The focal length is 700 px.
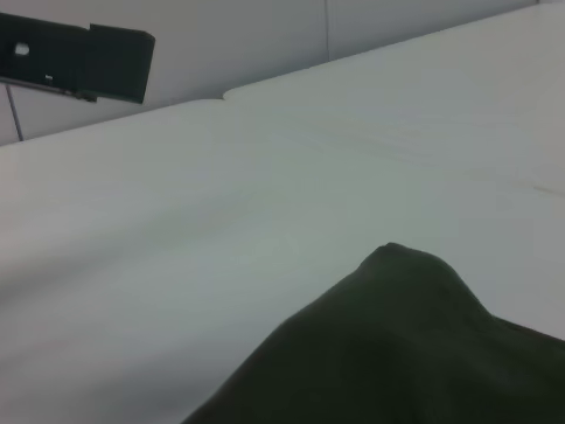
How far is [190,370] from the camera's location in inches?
12.56

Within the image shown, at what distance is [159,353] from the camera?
33.5 cm

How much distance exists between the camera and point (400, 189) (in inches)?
19.52

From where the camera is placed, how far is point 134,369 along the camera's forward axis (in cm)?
32.4

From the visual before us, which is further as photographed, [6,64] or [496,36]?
[496,36]

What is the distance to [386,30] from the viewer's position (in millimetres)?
957

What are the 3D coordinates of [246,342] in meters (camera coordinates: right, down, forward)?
(-0.017, 0.063, 0.335)

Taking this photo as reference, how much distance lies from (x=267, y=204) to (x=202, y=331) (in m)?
0.160

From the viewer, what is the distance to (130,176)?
57.6 centimetres

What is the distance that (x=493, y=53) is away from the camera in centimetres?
85.0

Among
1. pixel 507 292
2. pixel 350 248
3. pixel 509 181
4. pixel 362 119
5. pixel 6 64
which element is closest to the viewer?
pixel 6 64

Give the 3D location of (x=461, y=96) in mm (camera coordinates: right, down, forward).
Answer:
(175, -112, 699)

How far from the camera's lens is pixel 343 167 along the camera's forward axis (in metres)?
0.547

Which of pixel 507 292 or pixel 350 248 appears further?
pixel 350 248

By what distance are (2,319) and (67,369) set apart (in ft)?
0.240

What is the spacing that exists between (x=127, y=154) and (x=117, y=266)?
0.741ft

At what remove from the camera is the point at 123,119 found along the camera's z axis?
2.433 feet

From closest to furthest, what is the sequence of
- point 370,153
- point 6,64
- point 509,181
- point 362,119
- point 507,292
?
point 6,64, point 507,292, point 509,181, point 370,153, point 362,119

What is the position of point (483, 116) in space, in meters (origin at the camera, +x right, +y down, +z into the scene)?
(0.178, -0.084, 0.632)

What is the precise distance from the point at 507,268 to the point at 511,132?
235mm

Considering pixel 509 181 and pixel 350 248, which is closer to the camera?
pixel 350 248

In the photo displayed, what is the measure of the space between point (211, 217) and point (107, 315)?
129mm

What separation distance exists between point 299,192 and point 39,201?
20.1 centimetres
